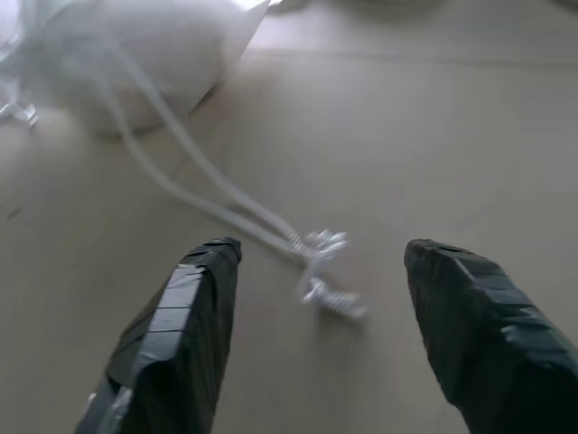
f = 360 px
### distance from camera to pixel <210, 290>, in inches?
About 3 in.

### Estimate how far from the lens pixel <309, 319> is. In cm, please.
About 13 cm.

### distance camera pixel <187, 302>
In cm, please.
About 6 cm.

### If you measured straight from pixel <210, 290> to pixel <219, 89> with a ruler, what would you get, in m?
About 0.24 m.

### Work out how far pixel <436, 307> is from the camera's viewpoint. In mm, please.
About 82 mm.

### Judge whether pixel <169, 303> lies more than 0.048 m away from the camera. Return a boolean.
True

